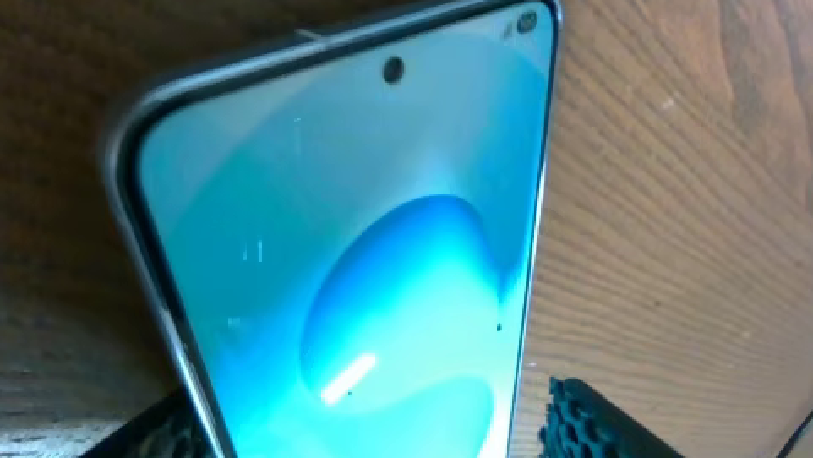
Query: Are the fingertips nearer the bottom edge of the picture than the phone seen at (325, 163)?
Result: Yes.
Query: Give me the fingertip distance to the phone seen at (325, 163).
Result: 0.049 meters in a straight line.
